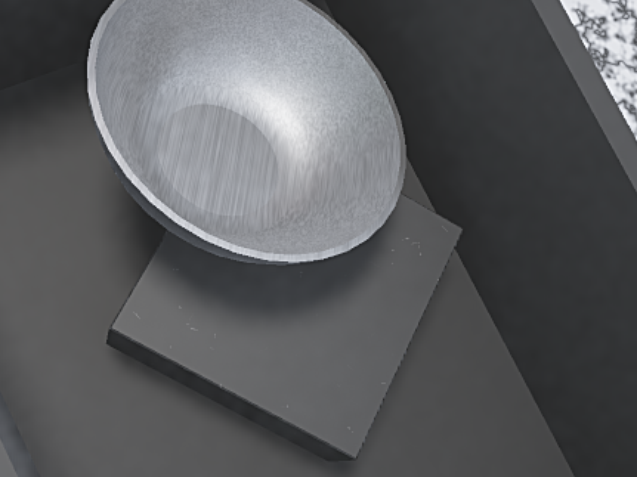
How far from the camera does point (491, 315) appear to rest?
20.15 inches

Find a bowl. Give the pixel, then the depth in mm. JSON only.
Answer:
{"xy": [244, 117], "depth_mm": 446}

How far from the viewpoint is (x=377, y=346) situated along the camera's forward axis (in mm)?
441

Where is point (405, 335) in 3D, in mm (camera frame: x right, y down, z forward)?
(41, 45, 445)

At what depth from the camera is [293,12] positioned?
0.437 metres

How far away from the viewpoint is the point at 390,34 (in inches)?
18.96

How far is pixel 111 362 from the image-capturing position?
0.463 m

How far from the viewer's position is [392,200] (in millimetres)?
406

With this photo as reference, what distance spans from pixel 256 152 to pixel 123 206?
3.29 inches

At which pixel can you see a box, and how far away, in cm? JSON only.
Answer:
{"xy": [291, 327], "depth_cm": 43.3}

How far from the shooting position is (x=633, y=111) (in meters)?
0.569

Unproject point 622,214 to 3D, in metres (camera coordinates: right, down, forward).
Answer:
(0.119, -0.009, 0.372)

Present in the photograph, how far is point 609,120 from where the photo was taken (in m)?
0.363
